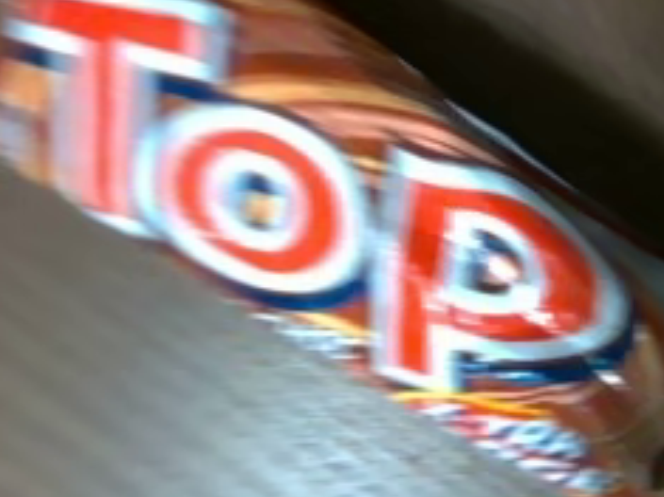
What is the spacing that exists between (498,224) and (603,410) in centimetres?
2.5

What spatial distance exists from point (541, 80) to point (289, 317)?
48mm

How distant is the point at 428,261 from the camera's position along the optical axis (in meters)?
0.111

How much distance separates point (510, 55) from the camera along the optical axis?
0.129 metres

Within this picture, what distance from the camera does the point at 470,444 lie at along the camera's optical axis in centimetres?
13.8

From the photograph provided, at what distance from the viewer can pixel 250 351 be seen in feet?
0.487

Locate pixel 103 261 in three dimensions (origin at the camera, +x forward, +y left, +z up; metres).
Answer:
(0.156, 0.036, -0.002)

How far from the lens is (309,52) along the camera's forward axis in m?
0.117

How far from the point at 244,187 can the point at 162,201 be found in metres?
0.013

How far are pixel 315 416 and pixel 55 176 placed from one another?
0.169 feet

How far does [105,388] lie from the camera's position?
0.159 metres

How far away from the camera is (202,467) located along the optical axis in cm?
15.4

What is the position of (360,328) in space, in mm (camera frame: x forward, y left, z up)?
(118, -4, -10)

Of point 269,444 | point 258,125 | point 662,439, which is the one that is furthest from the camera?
point 269,444

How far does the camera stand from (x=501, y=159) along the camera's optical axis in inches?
4.39

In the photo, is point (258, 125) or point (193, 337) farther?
point (193, 337)

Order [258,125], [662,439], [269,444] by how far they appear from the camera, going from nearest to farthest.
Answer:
1. [662,439]
2. [258,125]
3. [269,444]

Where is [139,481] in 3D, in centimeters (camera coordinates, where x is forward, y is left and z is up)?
(15.9, 3.2, -4.0)

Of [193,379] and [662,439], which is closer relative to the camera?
[662,439]

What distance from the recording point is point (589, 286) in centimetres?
10.1

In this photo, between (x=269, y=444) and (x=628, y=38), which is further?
(x=269, y=444)

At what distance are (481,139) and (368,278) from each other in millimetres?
22
